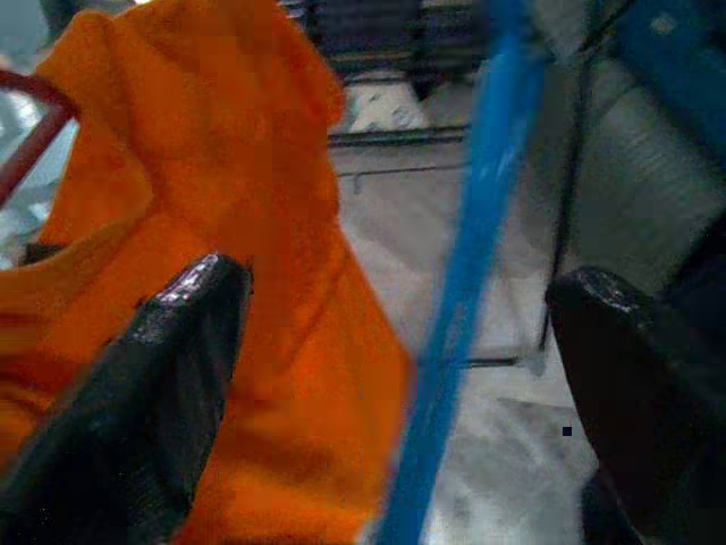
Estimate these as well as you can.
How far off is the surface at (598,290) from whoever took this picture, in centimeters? 8.2 centimeters
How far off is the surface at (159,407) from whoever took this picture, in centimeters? 6.1 centimeters
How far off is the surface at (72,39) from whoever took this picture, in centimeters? 19.3 centimeters
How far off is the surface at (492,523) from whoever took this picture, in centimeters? 71.2 centimeters
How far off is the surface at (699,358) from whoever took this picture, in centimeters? 6.4 centimeters
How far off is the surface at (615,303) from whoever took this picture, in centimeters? 7.7 centimeters
